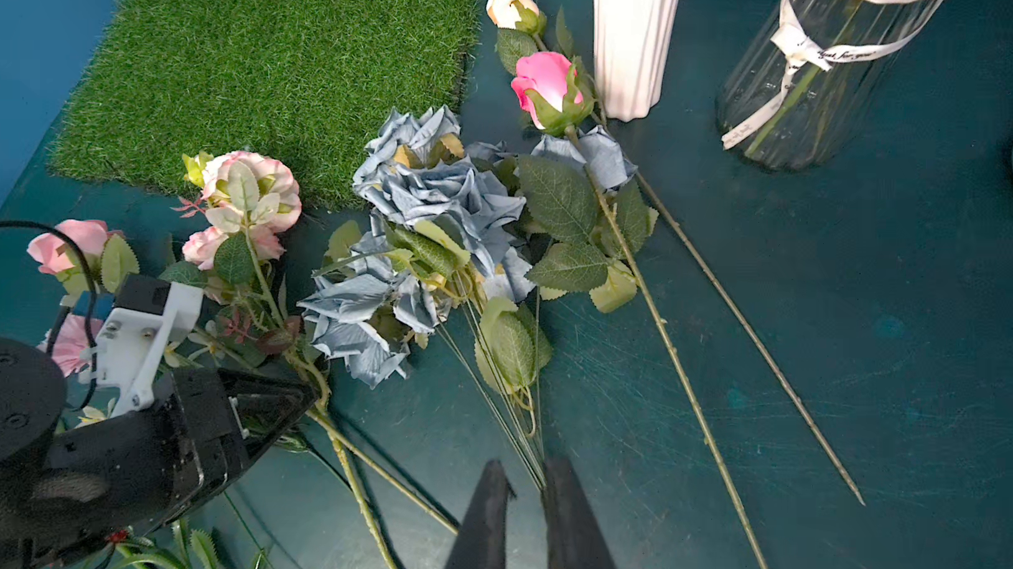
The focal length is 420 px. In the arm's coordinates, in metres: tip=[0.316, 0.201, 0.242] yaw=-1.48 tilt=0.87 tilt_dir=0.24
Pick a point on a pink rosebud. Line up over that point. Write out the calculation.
Pink rosebud: pixel (544, 67)
Where the gripper would land: (570, 460)
Gap right in the image ~ -0.004 m
Gap up in the image ~ 0.247 m
Image right, in the arm's axes = (cos(yaw), sin(yaw)) = (cos(-1.48), sin(-1.48)) = (0.091, -0.996)
Image up, in the arm's axes = (-sin(yaw), cos(yaw)) = (0.996, 0.091)
Move = gap right * image right + gap up * image up = -0.004 * (0.091, -0.996) + 0.247 * (0.996, 0.091) = (0.246, 0.026) m
New position = tip + move = (0.316, 0.201) + (0.246, 0.026) = (0.562, 0.227) m
Distance to move = sqrt(0.246**2 + 0.026**2) = 0.247 m
Lined up before the move (within 0.02 m)? 0.247 >= 0.02, so no
